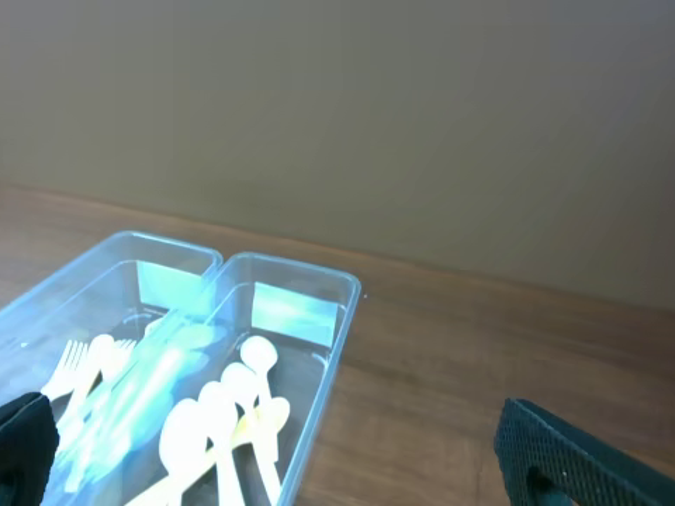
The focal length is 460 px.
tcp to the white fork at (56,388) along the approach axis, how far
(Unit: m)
0.258 m
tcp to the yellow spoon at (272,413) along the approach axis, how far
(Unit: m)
0.222 m
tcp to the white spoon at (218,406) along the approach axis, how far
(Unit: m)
0.223 m
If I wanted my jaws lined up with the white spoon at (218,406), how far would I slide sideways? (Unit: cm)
5.0 cm left
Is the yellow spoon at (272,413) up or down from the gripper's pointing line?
Down
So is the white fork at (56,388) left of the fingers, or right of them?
Left
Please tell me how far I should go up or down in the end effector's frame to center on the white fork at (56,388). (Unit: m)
0.221 m down
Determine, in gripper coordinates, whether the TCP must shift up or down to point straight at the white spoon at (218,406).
Down
